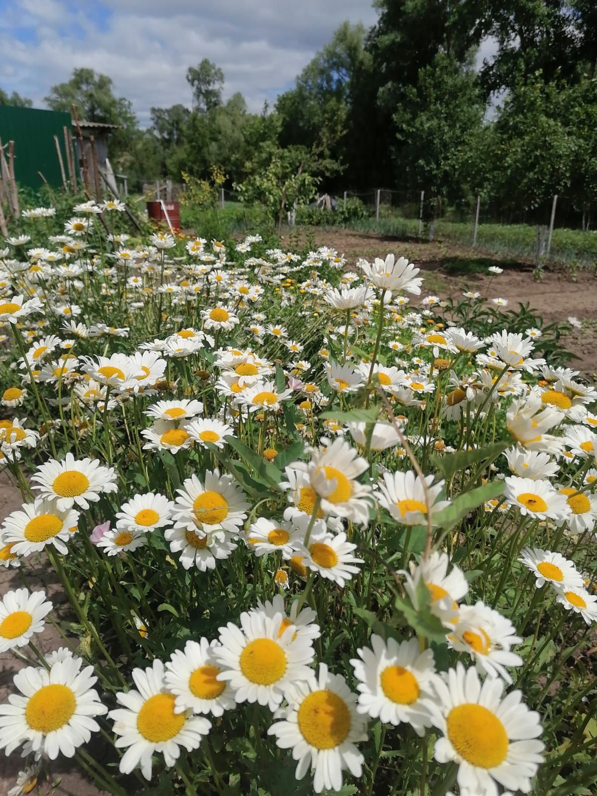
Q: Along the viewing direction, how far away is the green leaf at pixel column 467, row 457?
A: approximately 0.624 m
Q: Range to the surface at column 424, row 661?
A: approximately 0.588 m
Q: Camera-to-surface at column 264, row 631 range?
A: approximately 0.641 m
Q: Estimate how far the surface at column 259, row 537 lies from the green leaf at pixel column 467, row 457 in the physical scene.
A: approximately 0.241 m
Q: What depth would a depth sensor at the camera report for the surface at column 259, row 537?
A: approximately 0.693 m
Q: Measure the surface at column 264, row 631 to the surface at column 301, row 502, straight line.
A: approximately 0.140 m
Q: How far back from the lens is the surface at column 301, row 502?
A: approximately 0.696 m
